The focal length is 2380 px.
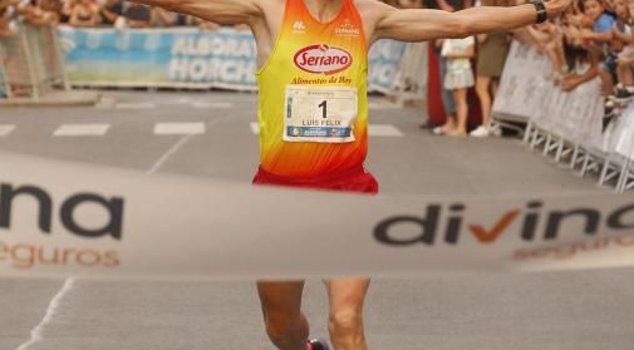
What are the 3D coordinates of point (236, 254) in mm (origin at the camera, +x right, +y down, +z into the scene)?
(-207, 204, 6142)

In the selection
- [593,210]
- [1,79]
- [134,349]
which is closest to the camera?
[593,210]

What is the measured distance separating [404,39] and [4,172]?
2.50 m

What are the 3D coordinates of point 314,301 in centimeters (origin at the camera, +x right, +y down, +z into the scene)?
(-1, 69, 1298)

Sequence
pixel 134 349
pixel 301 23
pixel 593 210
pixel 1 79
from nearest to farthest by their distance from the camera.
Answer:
1. pixel 593 210
2. pixel 301 23
3. pixel 134 349
4. pixel 1 79

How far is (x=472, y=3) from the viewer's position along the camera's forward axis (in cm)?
2999

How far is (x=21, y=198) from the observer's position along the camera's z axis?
617 centimetres

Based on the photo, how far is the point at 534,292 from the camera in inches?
529

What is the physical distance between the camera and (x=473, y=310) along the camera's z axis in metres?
12.6

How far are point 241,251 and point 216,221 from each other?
0.10 metres

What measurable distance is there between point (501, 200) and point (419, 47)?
30831mm

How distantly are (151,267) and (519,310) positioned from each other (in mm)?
6666

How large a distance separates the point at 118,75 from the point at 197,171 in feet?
75.3

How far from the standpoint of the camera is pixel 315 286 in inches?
539

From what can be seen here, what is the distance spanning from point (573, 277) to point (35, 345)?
4.17m

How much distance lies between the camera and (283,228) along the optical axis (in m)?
6.14

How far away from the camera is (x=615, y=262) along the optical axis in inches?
243

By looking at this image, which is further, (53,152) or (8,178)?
(53,152)

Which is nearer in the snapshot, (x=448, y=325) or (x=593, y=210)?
(x=593, y=210)

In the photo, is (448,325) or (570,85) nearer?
(448,325)

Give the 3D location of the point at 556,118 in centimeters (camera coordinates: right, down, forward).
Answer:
(243, -57, 2417)

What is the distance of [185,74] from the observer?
45.0m

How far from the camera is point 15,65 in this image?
38.1m
